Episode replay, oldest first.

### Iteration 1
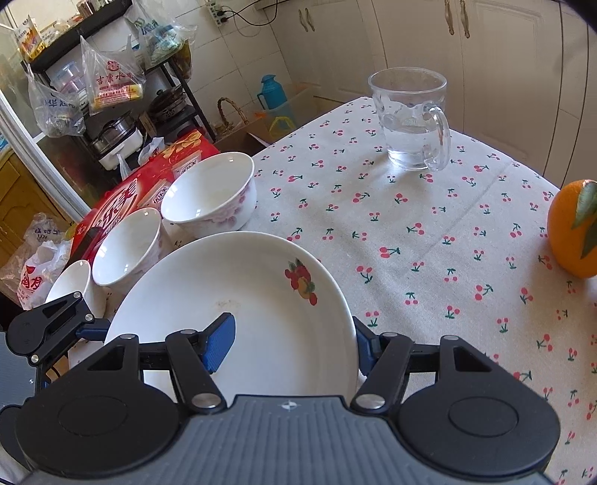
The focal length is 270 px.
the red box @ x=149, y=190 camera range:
0.508 meters
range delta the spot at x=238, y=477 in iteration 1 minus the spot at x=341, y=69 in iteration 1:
-1.151 meters

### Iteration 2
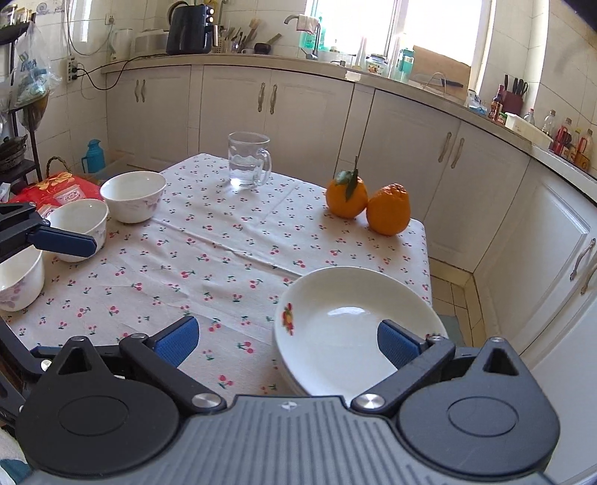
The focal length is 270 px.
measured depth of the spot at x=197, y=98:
1.205 meters
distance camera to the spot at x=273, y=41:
1.314 meters
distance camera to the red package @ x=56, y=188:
0.481 meters
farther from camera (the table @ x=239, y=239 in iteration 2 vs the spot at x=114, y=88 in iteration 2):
The spot at x=114, y=88 in iteration 2
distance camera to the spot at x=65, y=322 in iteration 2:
0.231 meters

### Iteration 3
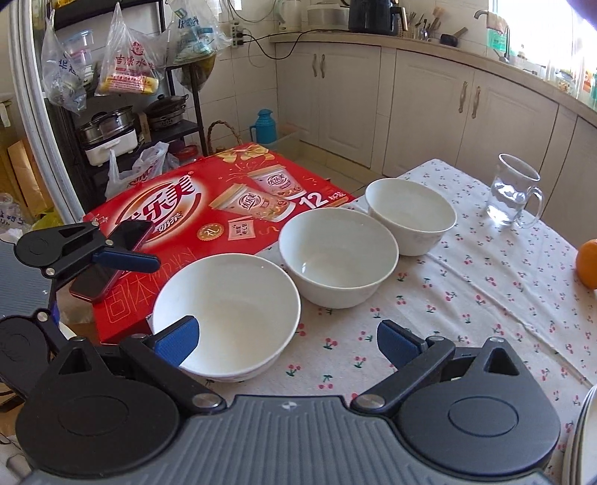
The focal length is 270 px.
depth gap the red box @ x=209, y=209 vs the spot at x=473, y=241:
0.108 meters

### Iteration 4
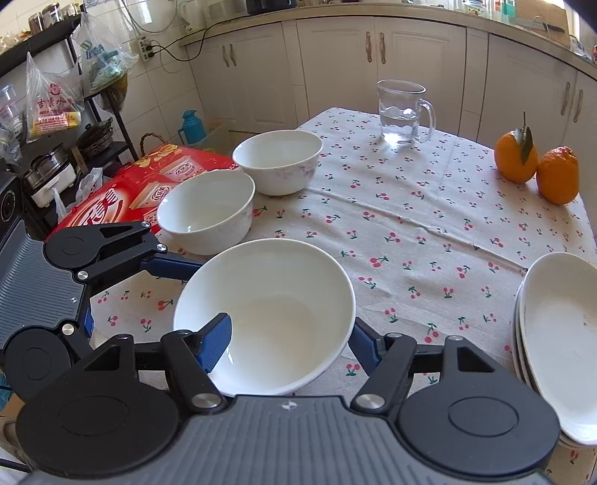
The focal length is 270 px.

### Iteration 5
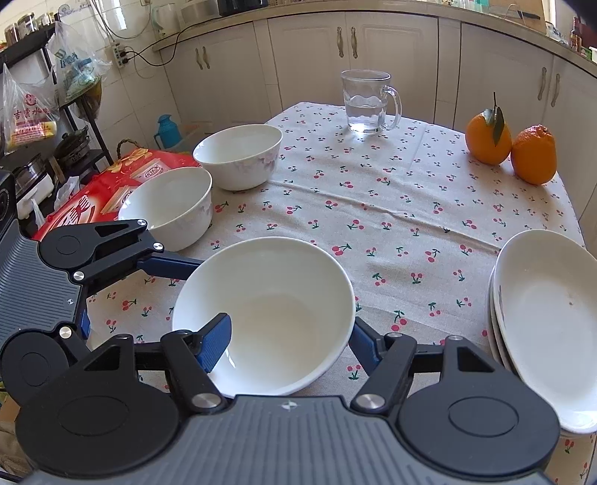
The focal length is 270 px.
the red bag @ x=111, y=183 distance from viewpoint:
0.484 meters
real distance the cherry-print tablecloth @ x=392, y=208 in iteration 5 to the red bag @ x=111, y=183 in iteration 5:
0.533 meters
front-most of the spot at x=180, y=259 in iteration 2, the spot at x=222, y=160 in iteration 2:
The spot at x=180, y=259 in iteration 2
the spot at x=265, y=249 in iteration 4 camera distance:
0.180 meters
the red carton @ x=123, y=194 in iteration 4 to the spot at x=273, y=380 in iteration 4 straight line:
0.502 meters
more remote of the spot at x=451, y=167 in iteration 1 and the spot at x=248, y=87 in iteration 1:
The spot at x=248, y=87 in iteration 1
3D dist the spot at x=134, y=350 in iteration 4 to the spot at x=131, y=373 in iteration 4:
0.021 meters
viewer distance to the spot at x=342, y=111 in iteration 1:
0.391 meters
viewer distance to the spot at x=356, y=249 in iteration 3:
0.279 meters
